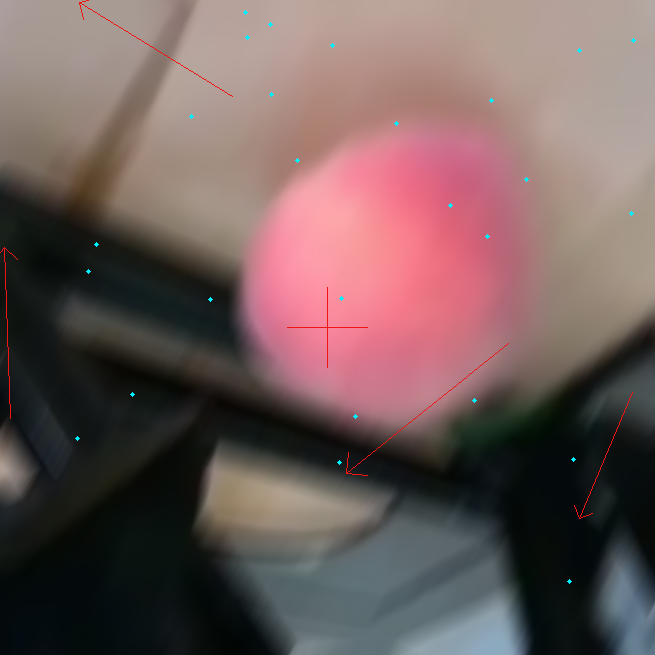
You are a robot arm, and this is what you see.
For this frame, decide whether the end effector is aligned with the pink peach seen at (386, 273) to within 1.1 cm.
Nope.
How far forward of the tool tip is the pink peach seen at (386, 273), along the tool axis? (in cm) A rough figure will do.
3 cm.
